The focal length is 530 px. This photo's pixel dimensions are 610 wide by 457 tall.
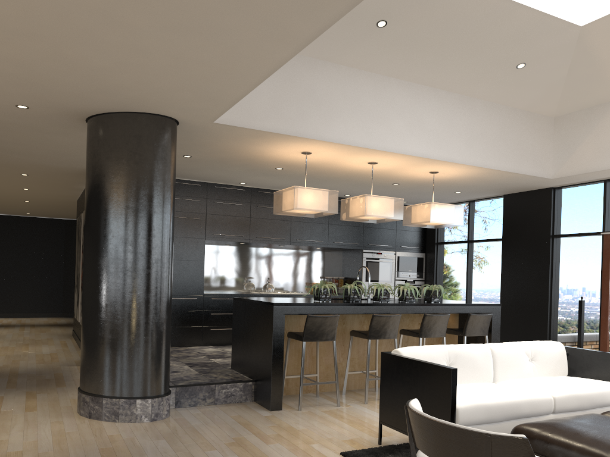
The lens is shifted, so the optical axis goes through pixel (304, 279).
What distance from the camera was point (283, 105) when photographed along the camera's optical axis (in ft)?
17.0

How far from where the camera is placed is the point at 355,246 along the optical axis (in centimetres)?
926

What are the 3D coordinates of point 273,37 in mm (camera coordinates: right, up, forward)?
(-188, 1421, 3096)

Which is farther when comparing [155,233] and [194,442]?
[155,233]

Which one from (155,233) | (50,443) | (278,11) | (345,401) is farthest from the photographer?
(345,401)

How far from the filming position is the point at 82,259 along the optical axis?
28.4 feet

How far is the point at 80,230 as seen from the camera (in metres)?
9.14

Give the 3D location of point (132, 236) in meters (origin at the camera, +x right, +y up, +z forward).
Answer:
(-1.52, 0.37, 4.63)

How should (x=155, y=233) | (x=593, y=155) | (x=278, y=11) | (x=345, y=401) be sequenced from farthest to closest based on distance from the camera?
(x=593, y=155)
(x=345, y=401)
(x=155, y=233)
(x=278, y=11)

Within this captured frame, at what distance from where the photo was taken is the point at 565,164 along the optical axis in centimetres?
684

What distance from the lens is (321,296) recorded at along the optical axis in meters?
5.67

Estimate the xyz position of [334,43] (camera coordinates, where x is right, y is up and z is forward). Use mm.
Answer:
(289, 2306, 5152)

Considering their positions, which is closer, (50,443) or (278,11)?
(278,11)

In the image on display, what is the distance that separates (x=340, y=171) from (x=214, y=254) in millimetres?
2894

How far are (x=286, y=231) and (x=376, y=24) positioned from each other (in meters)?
4.14

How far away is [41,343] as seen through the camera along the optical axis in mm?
9369

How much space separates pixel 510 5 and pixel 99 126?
12.9 ft

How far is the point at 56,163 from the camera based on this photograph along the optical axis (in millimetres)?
6954

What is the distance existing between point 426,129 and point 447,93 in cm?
54

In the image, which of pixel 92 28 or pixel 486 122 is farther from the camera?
pixel 486 122

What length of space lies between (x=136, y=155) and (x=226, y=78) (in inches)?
51.7

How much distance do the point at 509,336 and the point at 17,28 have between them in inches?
293

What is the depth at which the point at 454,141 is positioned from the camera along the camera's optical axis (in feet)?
20.4
